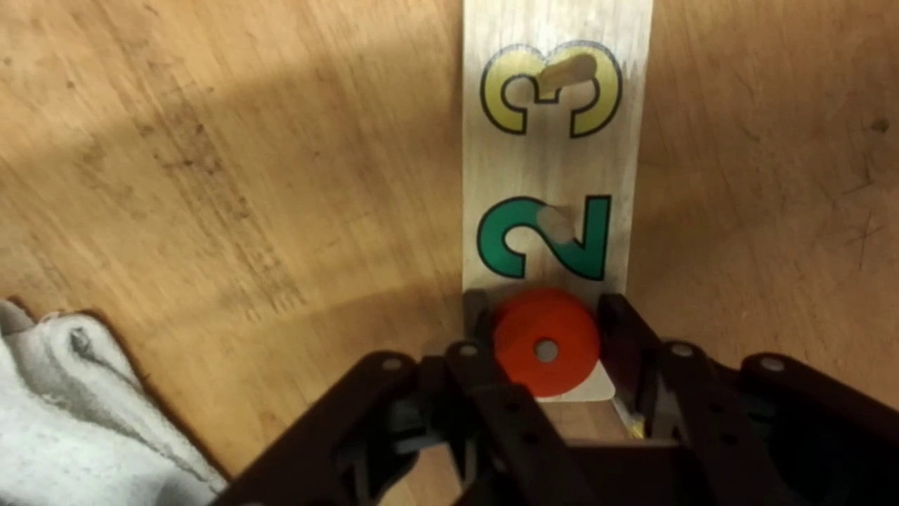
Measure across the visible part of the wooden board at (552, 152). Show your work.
Actual span ≈ 5.5 cm
Opposite edges: (464, 151), (637, 153)
Span in the image = √((637 − 464)² + (153 − 151)²) = 173 px
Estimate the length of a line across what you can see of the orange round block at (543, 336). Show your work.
Actual span ≈ 3.4 cm
Opposite edges: (522, 292), (570, 389)
Span in the image = √((570 − 522)² + (389 − 292)²) = 108 px
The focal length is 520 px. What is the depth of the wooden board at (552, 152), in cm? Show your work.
Depth = focal length × actual span ÷ span in the image = 520 × 5.5 ÷ 173 = 16.5 cm
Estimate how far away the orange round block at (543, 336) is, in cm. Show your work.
Depth = focal length × actual span ÷ span in the image = 520 × 3.4 ÷ 108 = 16.4 cm
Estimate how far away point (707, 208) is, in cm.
17.3
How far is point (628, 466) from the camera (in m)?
0.090
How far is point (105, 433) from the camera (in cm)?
17.5
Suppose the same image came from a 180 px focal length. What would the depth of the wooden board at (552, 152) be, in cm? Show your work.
Depth = focal length × actual span ÷ span in the image = 180 × 5.5 ÷ 173 = 5.7 cm
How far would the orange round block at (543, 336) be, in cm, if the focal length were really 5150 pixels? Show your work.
Depth = focal length × actual span ÷ span in the image = 5150 × 3.4 ÷ 108 = 162.1 cm
